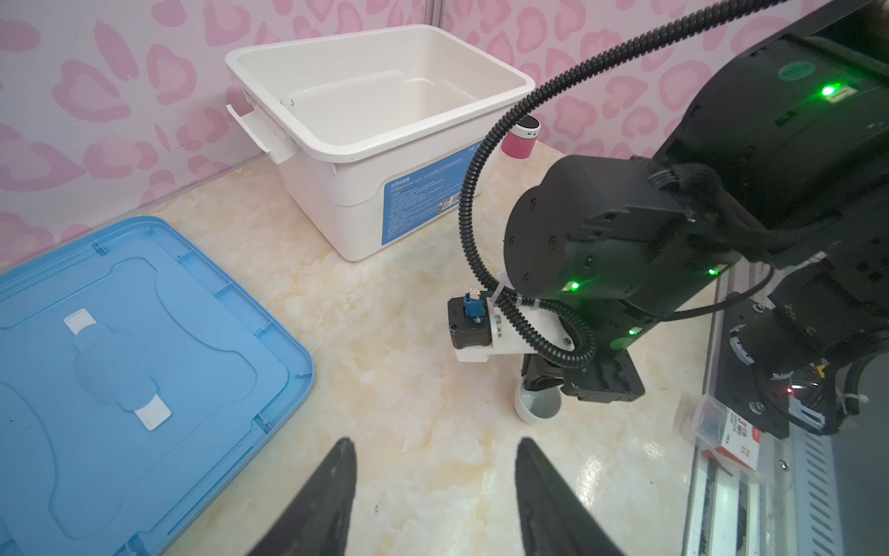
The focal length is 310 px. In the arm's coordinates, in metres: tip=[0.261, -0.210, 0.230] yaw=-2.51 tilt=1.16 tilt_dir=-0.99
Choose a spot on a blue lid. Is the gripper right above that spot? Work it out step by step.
Blue lid: at (155, 375)
Going straight down, the gripper lands at: (398, 520)
Offset right in the image ~ -0.243 m
Offset up in the image ~ 0.106 m
Image right, in the arm's axes = (cos(yaw), sin(yaw)) = (cos(-2.51), sin(-2.51)) = (-0.807, -0.590)
Image up, in the arm's axes = (-sin(yaw), cos(yaw)) = (0.590, -0.807)
Move = offset right * image right + offset up * image up = -0.243 * (-0.807, -0.590) + 0.106 * (0.590, -0.807) = (0.259, 0.058) m
Goal = tip + move = (0.261, -0.210) + (0.259, 0.058) = (0.520, -0.152) m
Distance to move = sqrt(0.259**2 + 0.058**2) = 0.265 m
Lined up (within 0.02 m)? 0.265 >= 0.02, so no
